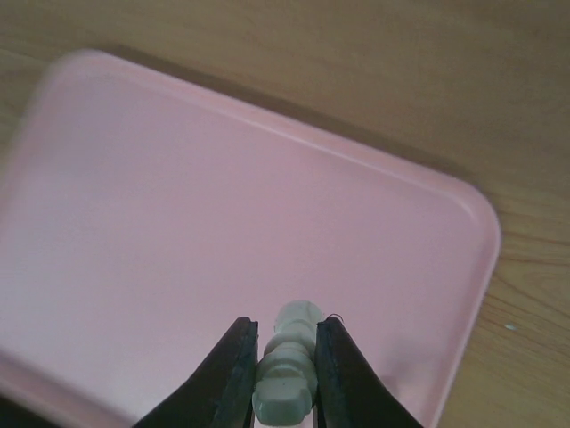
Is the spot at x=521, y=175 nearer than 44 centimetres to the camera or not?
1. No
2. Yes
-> 2.
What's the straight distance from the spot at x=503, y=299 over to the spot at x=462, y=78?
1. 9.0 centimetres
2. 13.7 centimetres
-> 2.
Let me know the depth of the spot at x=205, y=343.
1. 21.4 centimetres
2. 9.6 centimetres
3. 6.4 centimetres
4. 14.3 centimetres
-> 1.
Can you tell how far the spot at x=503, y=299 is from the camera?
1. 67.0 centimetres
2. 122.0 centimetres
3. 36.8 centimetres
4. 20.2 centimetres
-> 4.
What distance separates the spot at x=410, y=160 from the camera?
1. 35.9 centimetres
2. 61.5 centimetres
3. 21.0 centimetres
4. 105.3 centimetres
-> 3.
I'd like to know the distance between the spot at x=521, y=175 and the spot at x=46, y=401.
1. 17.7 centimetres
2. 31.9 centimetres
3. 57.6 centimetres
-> 2.
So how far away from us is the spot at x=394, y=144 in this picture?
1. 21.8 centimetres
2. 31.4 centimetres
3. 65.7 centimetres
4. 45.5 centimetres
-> 1.
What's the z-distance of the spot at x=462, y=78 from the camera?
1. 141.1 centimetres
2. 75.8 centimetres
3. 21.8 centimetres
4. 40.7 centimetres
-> 3.
